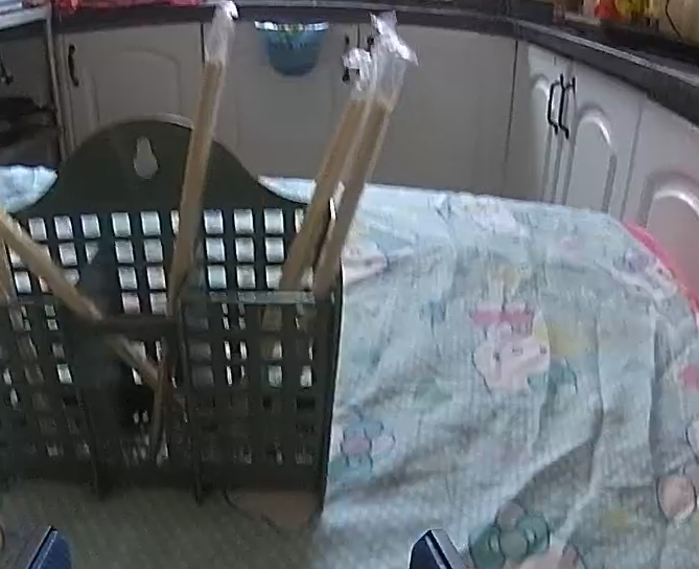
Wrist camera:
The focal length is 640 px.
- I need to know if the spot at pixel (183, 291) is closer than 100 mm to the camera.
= no
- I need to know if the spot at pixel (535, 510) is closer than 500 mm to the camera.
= yes
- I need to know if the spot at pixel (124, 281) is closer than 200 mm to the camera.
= no
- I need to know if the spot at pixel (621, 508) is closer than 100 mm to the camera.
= no
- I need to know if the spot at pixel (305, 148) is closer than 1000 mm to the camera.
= no
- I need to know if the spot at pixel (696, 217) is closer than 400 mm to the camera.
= no
